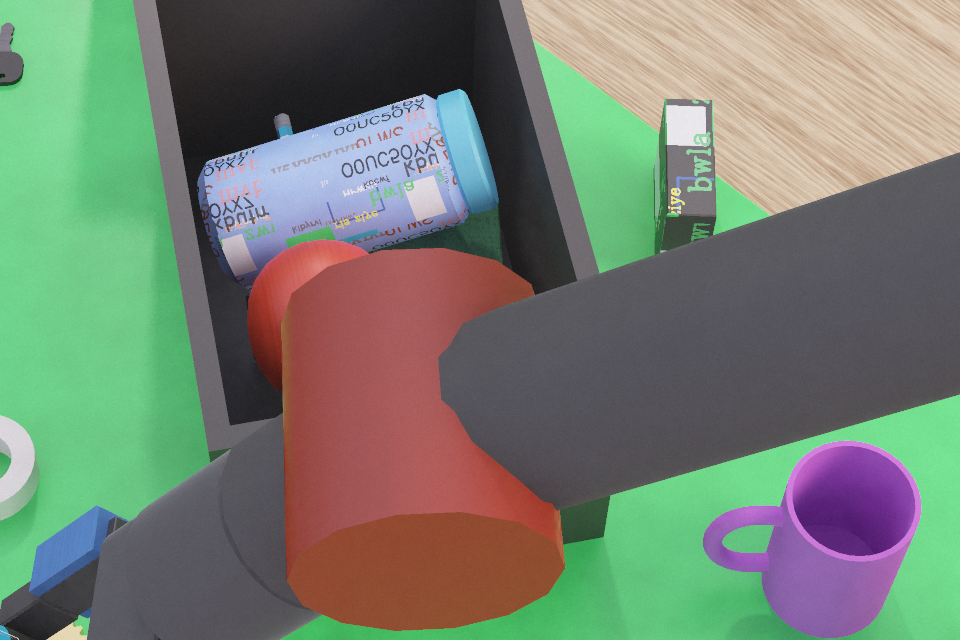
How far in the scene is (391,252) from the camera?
79.9 centimetres

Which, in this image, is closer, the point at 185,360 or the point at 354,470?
the point at 354,470

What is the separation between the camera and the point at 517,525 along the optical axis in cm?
75.6

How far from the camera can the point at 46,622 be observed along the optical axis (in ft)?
3.214

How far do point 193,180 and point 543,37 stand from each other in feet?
3.957

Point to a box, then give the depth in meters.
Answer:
(684, 174), 1.224 meters

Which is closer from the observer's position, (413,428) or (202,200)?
(413,428)

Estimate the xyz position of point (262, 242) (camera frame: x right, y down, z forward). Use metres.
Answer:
(-0.110, -0.039, 1.119)

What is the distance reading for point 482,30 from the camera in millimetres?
1231

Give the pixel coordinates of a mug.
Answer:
[842,517]

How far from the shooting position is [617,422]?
743 mm

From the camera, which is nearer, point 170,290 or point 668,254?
point 668,254

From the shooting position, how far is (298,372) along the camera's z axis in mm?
800

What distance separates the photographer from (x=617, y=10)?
247.9 centimetres

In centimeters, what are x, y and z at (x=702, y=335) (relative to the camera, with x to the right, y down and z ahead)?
(7.3, 0.5, 72.5)

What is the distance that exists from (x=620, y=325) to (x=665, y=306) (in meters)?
0.017

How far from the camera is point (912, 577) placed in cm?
117.7

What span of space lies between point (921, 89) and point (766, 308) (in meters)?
1.777

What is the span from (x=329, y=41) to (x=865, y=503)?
1.285 feet
